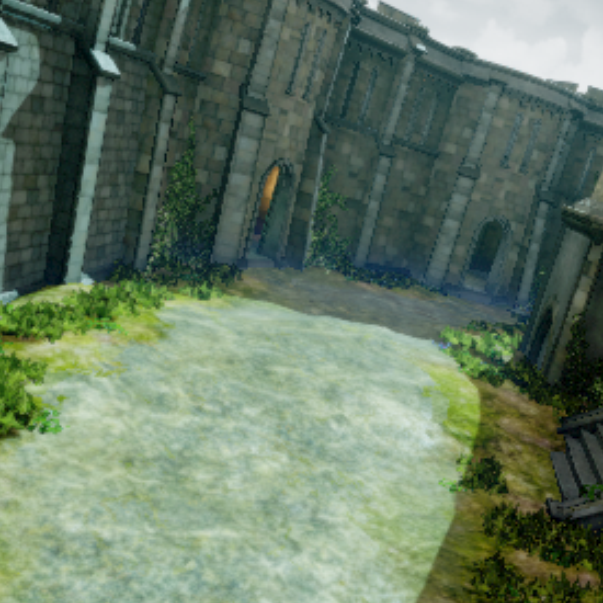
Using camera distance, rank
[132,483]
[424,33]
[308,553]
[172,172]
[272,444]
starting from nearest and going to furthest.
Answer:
[308,553] < [132,483] < [272,444] < [172,172] < [424,33]

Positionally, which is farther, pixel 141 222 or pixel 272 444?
pixel 141 222

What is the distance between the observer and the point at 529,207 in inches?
1257

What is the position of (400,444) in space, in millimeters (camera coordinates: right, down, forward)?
(1944, 2664, 13263)

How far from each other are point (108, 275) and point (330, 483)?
10.3 m

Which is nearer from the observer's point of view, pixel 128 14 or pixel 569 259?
pixel 128 14

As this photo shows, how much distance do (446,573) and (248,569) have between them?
276 cm

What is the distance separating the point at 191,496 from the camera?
10133 mm

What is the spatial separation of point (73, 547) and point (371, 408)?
6.75 metres

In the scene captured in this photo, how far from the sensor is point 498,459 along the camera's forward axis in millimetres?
13743

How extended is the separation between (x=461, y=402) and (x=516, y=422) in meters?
1.31

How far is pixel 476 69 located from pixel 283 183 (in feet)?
36.8

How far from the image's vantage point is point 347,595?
8.84 m

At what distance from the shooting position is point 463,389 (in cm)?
1646

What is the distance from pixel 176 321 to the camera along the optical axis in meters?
16.0

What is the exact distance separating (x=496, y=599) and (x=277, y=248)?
61.4ft

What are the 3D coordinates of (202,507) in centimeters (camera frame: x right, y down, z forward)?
(-121, 273, 993)

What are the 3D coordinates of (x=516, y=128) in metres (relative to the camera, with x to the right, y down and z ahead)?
(9.98, -8.00, 30.72)

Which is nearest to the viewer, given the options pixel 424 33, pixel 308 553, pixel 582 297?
pixel 308 553

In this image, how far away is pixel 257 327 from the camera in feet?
56.1

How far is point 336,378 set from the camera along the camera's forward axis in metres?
15.0

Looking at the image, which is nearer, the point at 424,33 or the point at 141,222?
the point at 141,222

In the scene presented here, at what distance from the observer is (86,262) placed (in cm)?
1869
